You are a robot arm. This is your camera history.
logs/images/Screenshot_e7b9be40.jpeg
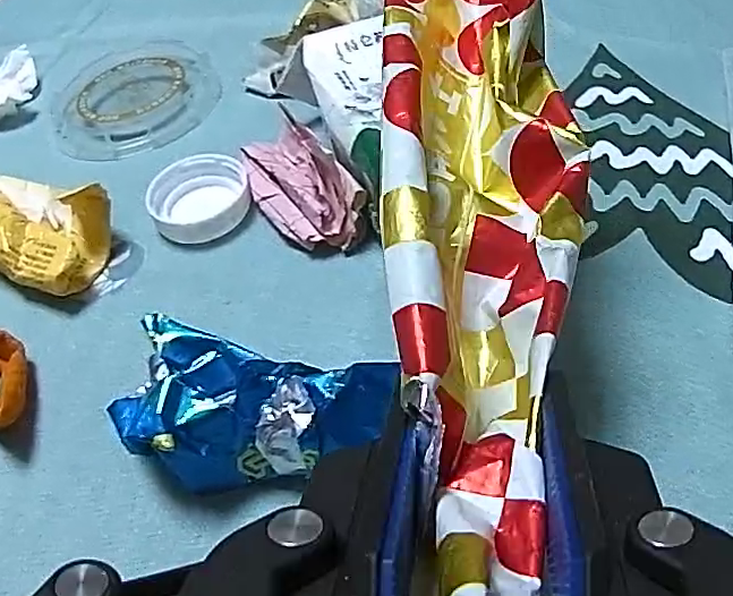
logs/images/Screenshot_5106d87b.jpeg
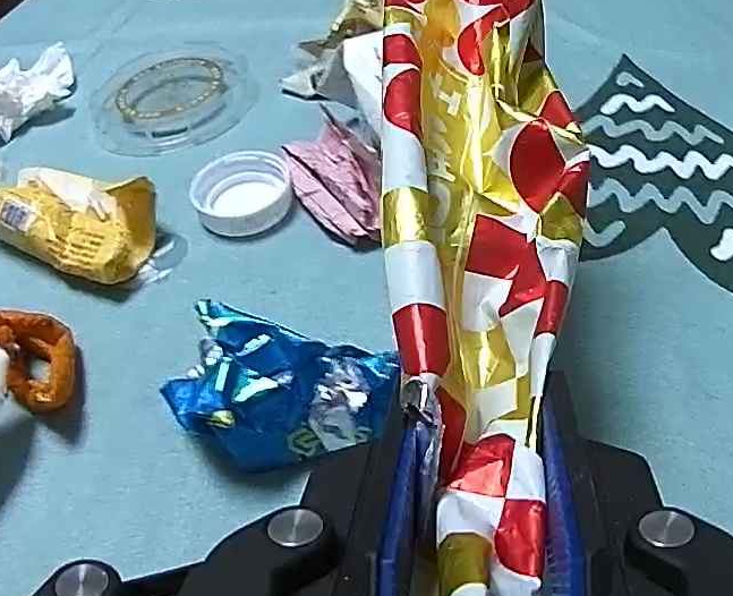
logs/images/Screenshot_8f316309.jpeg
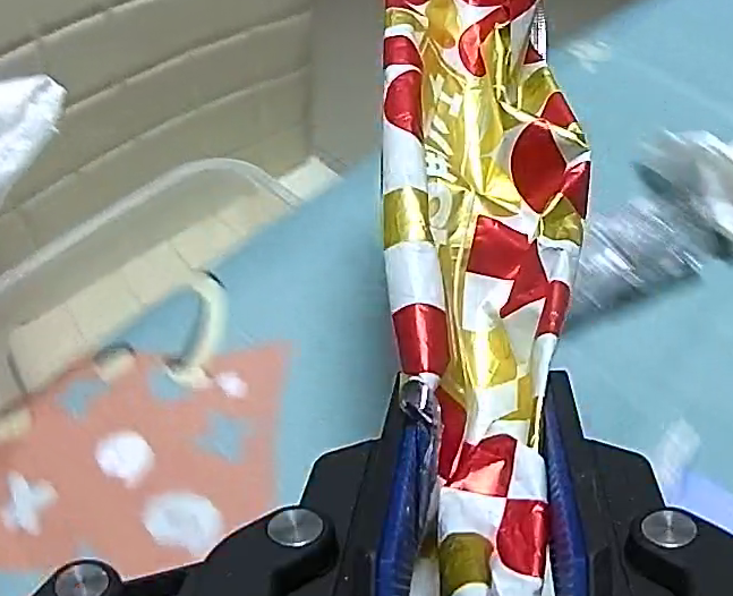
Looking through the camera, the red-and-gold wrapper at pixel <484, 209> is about 13.2 cm away.
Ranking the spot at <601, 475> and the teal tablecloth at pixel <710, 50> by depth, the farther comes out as the teal tablecloth at pixel <710, 50>.
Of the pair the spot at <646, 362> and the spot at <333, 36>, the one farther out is the spot at <333, 36>.
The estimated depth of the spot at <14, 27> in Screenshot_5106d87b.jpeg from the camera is 44.1 cm.
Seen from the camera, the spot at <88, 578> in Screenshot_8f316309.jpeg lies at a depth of 7.1 cm.
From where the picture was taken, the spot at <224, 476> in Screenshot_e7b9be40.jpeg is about 18.2 cm away.
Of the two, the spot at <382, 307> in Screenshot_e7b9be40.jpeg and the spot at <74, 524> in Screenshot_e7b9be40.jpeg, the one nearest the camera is the spot at <74, 524> in Screenshot_e7b9be40.jpeg.
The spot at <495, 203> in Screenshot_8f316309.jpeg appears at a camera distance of 13.3 cm.
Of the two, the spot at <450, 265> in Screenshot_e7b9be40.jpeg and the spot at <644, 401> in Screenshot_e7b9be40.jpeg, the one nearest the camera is the spot at <450, 265> in Screenshot_e7b9be40.jpeg.
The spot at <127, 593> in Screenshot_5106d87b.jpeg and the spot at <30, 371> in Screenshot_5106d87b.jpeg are 17.8 cm apart.
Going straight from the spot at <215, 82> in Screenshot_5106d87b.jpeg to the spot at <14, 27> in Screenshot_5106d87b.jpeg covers 22.2 cm.
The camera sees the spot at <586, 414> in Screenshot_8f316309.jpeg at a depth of 21.4 cm.
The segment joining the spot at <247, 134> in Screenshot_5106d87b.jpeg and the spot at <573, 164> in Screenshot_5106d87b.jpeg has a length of 20.6 cm.
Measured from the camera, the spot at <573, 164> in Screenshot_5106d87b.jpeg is 14.1 cm away.
